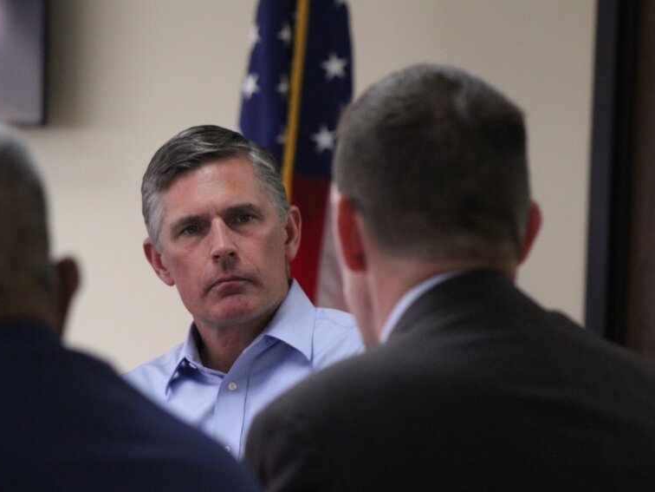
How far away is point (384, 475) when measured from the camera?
201cm

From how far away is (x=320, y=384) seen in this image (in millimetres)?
2102

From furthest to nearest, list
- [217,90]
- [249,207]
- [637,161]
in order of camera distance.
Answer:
[217,90]
[637,161]
[249,207]

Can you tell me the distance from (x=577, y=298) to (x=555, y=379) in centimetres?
427

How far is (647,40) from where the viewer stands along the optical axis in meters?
6.12

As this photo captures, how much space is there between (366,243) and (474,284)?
176 millimetres

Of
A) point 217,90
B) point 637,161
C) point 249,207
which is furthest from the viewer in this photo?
point 217,90

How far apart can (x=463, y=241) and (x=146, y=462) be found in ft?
2.01

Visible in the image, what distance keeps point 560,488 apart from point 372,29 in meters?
5.03

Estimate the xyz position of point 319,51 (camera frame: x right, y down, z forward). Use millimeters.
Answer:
(-26, -605, 6332)

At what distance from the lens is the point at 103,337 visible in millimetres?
8175

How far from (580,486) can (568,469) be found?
0.02 meters

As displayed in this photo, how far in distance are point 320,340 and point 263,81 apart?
1985mm

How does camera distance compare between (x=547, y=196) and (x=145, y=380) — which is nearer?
(x=145, y=380)

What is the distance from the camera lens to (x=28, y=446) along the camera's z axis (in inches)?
67.0

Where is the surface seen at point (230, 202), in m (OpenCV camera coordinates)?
(-0.22, -0.10, 4.50)

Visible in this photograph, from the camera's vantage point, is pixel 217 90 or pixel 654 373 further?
pixel 217 90

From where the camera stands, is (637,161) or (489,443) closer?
(489,443)

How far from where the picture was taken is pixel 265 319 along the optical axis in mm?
4491

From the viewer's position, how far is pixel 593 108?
20.4 feet

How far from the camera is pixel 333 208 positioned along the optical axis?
2.46m

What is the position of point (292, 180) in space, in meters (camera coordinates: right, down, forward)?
(-0.11, -0.20, 6.18)

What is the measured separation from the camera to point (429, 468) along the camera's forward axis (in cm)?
202
